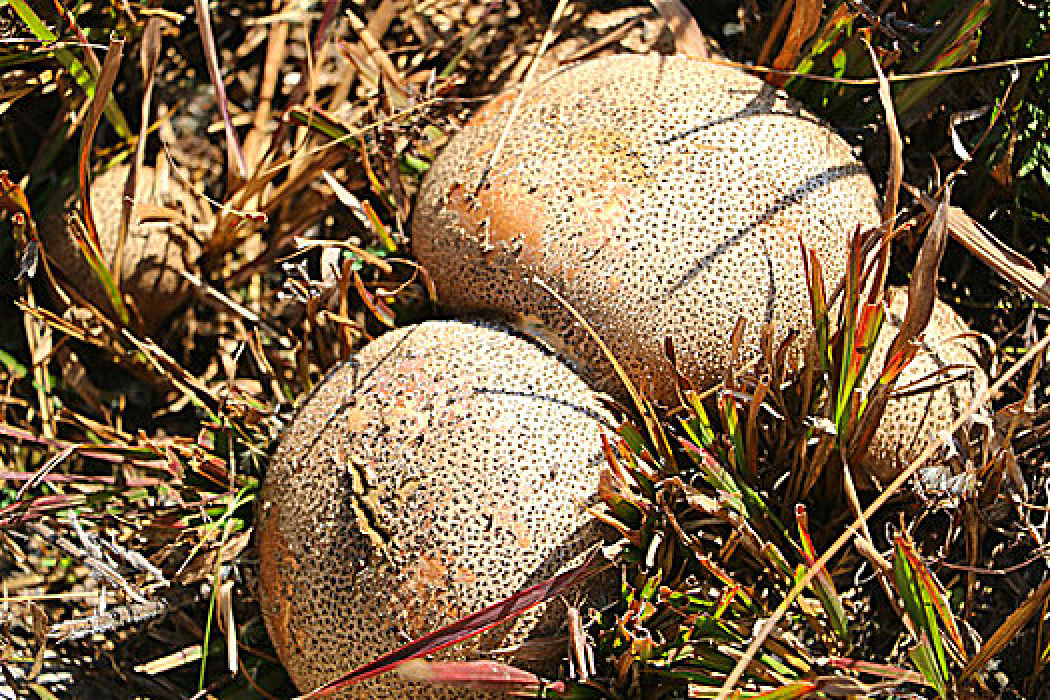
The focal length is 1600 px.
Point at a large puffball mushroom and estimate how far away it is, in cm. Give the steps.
Location: (641, 213)
Edges: (417, 217), (877, 209)
Span in the image = sqrt((877 - 417)^2 + (217 - 209)^2) = 460 px
Physical span: about 7.0 cm
Depth = focal length * physical span / span in the image = 1600 * 7.0 / 460 = 24.3 cm
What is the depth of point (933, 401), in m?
0.243
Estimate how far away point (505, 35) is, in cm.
29.6
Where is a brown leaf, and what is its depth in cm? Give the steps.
Location: (895, 141)
Edges: (871, 45), (895, 217)
Span in the image = sqrt((895 - 871)^2 + (217 - 45)^2) = 174 px
Physical span: about 2.5 cm
Depth = focal length * physical span / span in the image = 1600 * 2.5 / 174 = 23.0 cm
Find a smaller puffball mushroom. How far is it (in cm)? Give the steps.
Location: (925, 371)
Edges: (885, 483), (951, 309)
Span in the image = sqrt((951 - 885)^2 + (483 - 309)^2) = 186 px
Physical span: about 2.8 cm
Depth = focal length * physical span / span in the image = 1600 * 2.8 / 186 = 24.1 cm
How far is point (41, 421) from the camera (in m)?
0.287
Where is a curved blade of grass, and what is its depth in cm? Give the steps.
Location: (87, 185)
Edges: (111, 37), (121, 321)
Span in the image = sqrt((121 - 111)^2 + (321 - 37)^2) = 284 px
Physical span: about 4.7 cm
Depth = focal length * physical span / span in the image = 1600 * 4.7 / 284 = 26.5 cm
